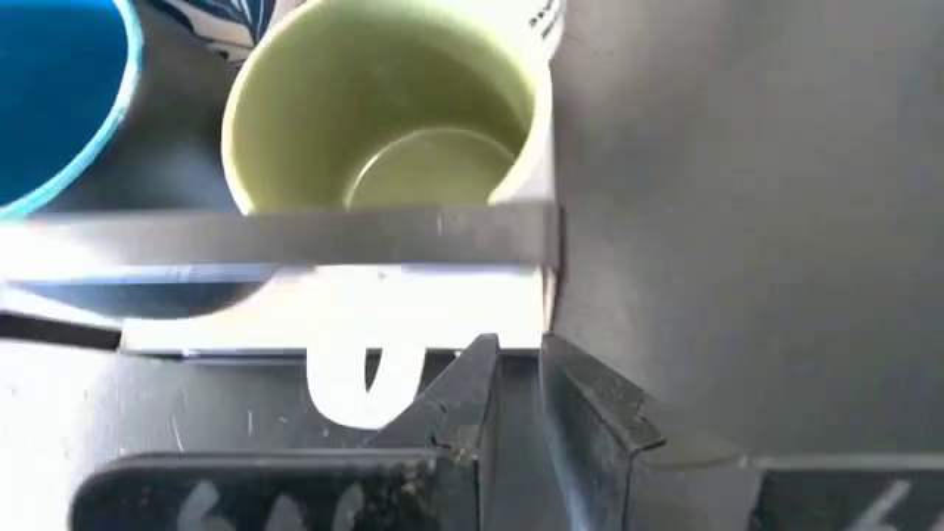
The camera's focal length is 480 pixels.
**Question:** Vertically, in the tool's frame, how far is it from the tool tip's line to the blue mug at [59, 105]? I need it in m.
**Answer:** 0.053m up

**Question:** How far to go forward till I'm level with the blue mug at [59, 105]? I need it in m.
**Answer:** about 0.072m

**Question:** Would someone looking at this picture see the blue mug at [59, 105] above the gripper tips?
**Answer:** yes

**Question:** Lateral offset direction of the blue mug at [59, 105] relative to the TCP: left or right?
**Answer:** left

